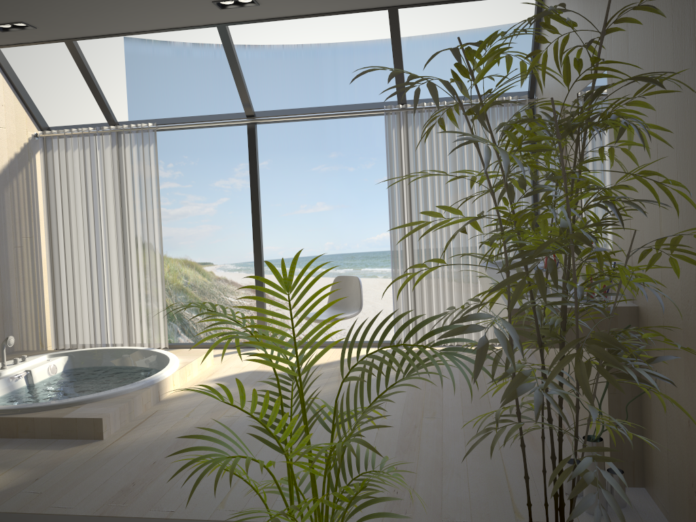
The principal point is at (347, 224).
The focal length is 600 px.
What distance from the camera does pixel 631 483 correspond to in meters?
2.56

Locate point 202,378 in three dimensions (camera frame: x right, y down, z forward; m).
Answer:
(-1.11, 1.17, 4.58)

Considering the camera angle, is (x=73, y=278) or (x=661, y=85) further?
(x=73, y=278)

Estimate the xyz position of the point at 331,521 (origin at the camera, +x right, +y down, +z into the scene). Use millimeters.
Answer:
(-44, 777, 1576)

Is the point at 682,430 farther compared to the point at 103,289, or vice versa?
the point at 103,289

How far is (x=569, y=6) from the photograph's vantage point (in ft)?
11.8

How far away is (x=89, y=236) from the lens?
18.4ft

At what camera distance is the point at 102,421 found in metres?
3.40

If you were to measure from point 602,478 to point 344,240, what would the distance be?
13.4m

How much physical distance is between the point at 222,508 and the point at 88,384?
2.41 metres

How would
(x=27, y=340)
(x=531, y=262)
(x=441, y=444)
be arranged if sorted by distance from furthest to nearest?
(x=27, y=340) → (x=441, y=444) → (x=531, y=262)

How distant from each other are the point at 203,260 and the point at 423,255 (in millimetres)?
10891

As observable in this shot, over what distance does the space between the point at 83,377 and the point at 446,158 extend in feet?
11.2

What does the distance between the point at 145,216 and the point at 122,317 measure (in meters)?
0.97

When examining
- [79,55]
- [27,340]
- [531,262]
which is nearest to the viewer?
[531,262]

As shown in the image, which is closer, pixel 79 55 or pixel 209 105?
pixel 79 55

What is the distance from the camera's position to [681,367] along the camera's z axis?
209 centimetres

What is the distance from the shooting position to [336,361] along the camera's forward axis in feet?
16.0

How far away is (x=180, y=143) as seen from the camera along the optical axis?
14.9m

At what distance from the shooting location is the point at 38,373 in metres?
4.65

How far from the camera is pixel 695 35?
6.09 ft

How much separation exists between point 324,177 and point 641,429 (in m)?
13.4

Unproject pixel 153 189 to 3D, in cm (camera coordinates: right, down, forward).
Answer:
(-178, -32, 551)
